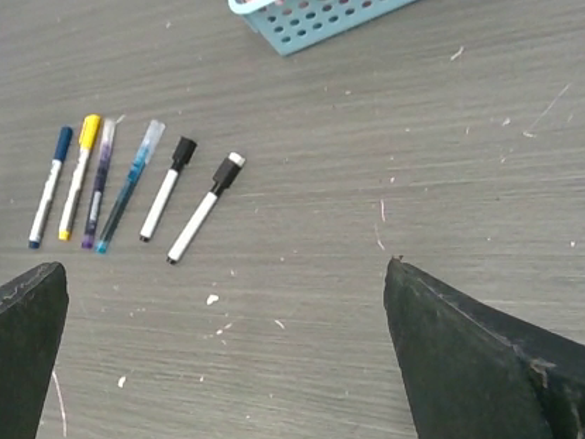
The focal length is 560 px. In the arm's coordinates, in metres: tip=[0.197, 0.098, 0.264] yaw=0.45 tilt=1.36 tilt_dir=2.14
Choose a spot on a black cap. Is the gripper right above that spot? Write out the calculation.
Black cap: pixel (186, 147)
Where the gripper would land: (418, 387)
Error right in the picture ~ -0.174 m
Error up in the picture ~ 0.224 m
Picture right, in the arm's axes = (cos(yaw), sin(yaw)) = (cos(0.45), sin(0.45)) = (0.900, 0.435)
Picture up, in the arm's axes = (-sin(yaw), cos(yaw)) = (-0.435, 0.900)
Move = error right * picture right + error up * picture up = -0.174 * (0.900, 0.435) + 0.224 * (-0.435, 0.900) = (-0.254, 0.126) m
New position = tip + move = (0.197, 0.098) + (-0.254, 0.126) = (-0.057, 0.224) m
Length of the move = sqrt((-0.254)**2 + 0.126**2) = 0.284 m
Lined up (within 0.02 m)? 0.284 >= 0.02, so no
